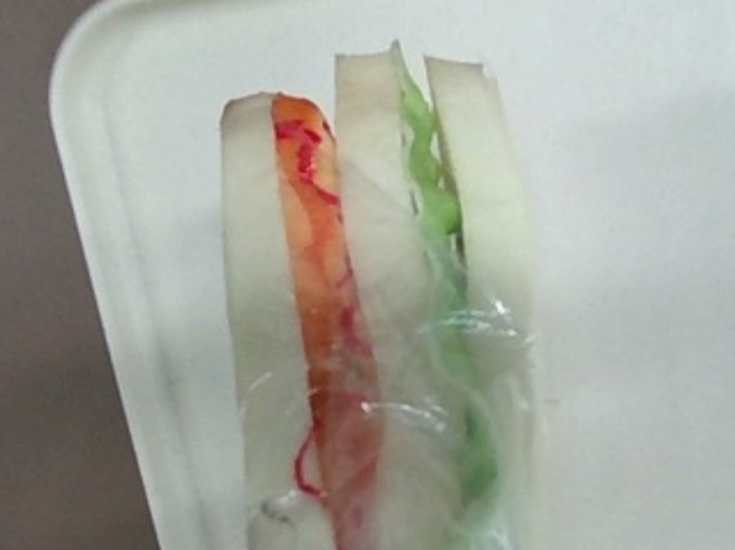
the wrapped wedge at pixel <385, 505> or the spot at pixel <588, 228> nearer camera ... the wrapped wedge at pixel <385, 505>
distance from the spot at pixel <701, 438> to the wrapped wedge at pixel <385, 505> ... 7.5 inches
distance camera to the spot at pixel <701, 438> ... 10.5 inches
the spot at pixel <355, 433> depth (from camera) ... 4.3 inches
depth at the spot at pixel <263, 548> ... 4.2 inches
closer to viewer the spot at pixel <455, 279> vs the spot at pixel <63, 185> ... the spot at pixel <455, 279>
the spot at pixel <399, 3> observed depth ... 10.4 inches
